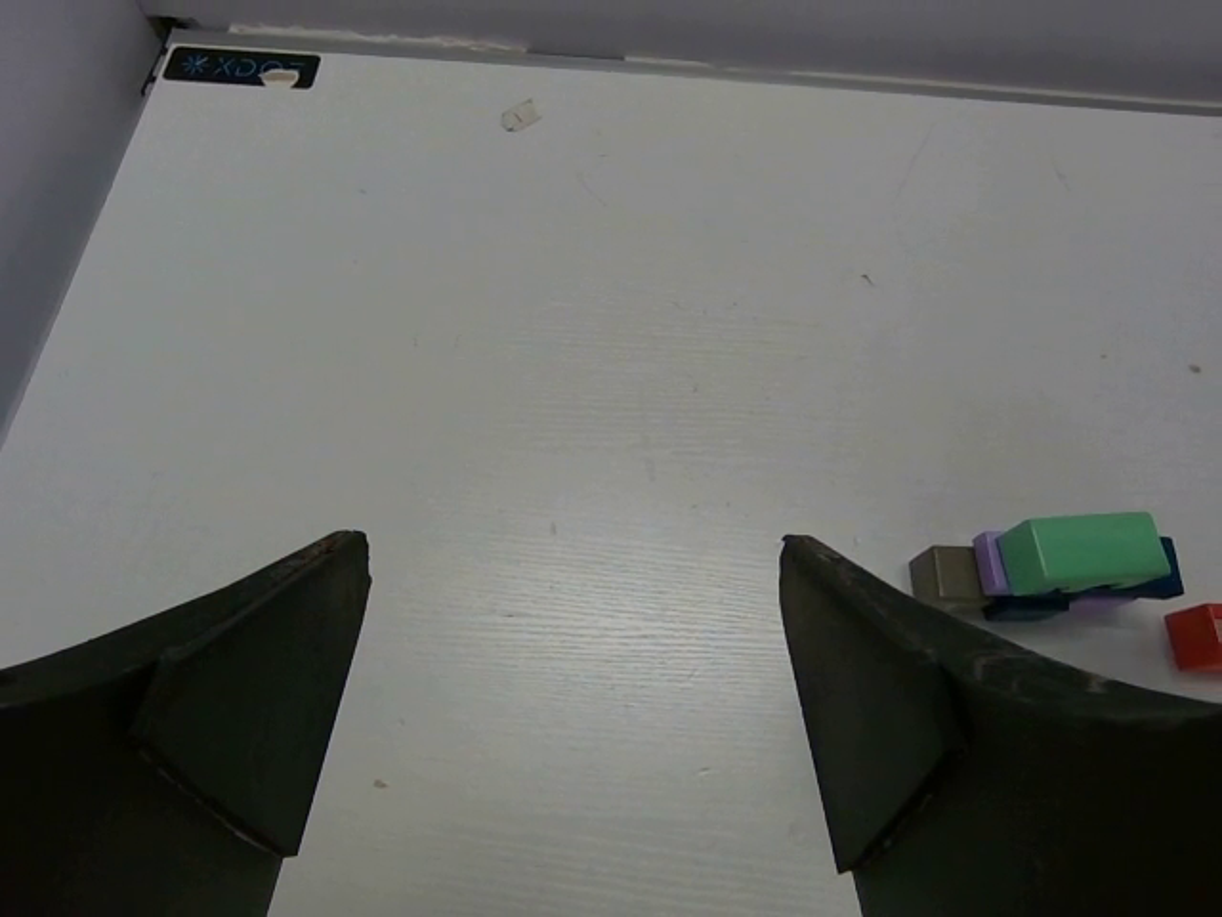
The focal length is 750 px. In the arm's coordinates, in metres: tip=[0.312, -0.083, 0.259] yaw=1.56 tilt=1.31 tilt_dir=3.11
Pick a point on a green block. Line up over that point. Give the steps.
Green block: at (1110, 549)
Spot straight below the gripper: (560, 705)
Error right in the picture ≈ 0.246 m
Error up in the picture ≈ 0.059 m
Picture right, in the arm's axes = (cos(yaw), sin(yaw)) = (cos(1.56), sin(1.56)) = (0.011, 1.000)
Picture up, in the arm's axes = (-sin(yaw), cos(yaw)) = (-1.000, 0.011)
Move = error right × picture right + error up × picture up = 0.246 × (0.011, 1.000) + 0.059 × (-1.000, 0.011) = (-0.056, 0.247) m
New position = tip + move = (0.312, -0.083) + (-0.056, 0.247) = (0.256, 0.164) m
Distance to move = √((-0.056)² + 0.247²) = 0.253 m
Lined up before the move (within 0.02 m)? 0.253 ≥ 0.02, so no
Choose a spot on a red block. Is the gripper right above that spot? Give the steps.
Red block: at (1194, 629)
Spot straight below the gripper: (560, 705)
Error right in the picture ≈ 0.324 m
Error up in the picture ≈ 0.034 m
Picture right, in the arm's axes = (cos(yaw), sin(yaw)) = (cos(1.56), sin(1.56)) = (0.011, 1.000)
Picture up, in the arm's axes = (-sin(yaw), cos(yaw)) = (-1.000, 0.011)
Move = error right × picture right + error up × picture up = 0.324 × (0.011, 1.000) + 0.034 × (-1.000, 0.011) = (-0.030, 0.324) m
New position = tip + move = (0.312, -0.083) + (-0.030, 0.324) = (0.282, 0.241) m
Distance to move = √((-0.030)² + 0.324²) = 0.325 m
Lined up (within 0.02 m)? 0.325 ≥ 0.02, so no
